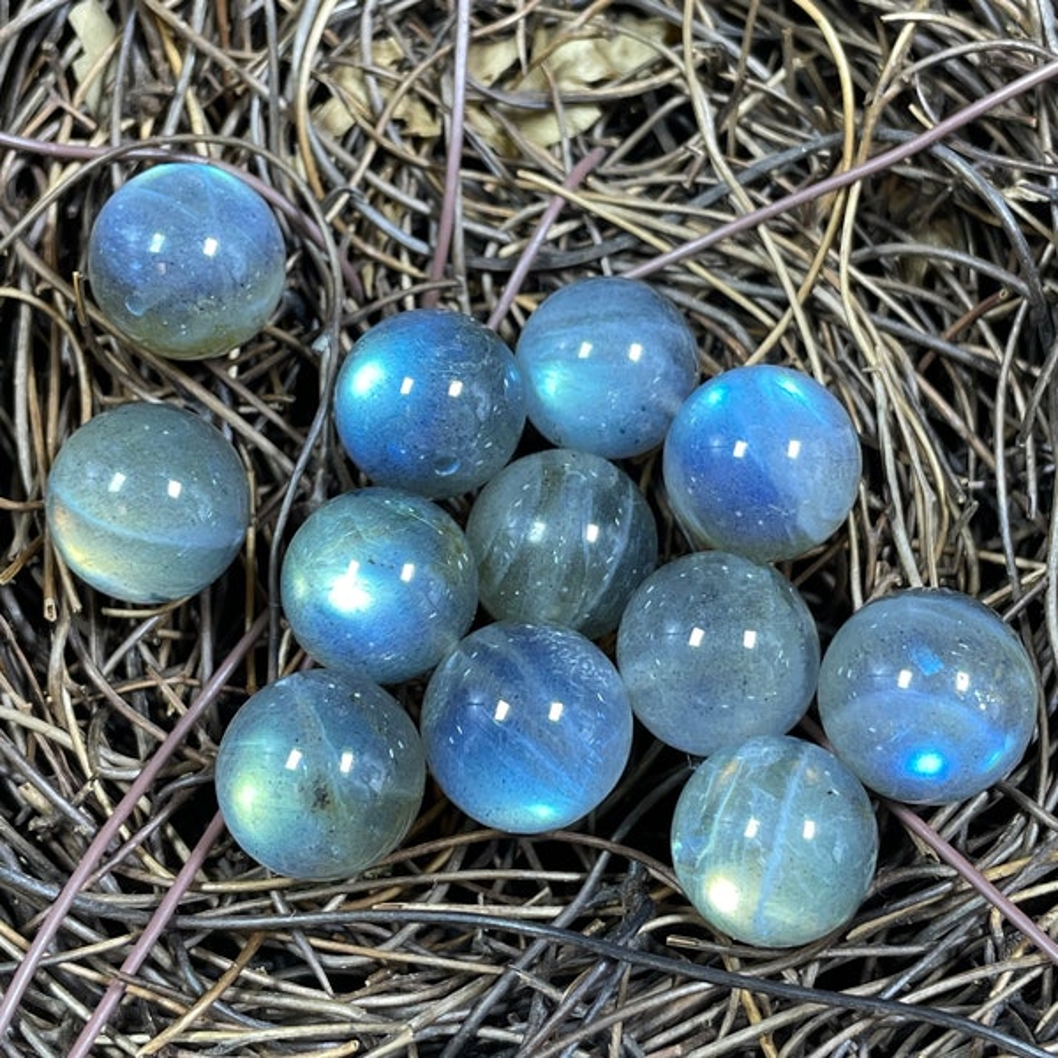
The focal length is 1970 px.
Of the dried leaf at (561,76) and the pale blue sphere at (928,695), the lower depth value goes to the pale blue sphere.
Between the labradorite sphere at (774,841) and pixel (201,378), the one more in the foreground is the labradorite sphere at (774,841).
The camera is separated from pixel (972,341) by 9.3 in.
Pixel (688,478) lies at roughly 8.3 in from the camera.
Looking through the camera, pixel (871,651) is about 8.1 in away.
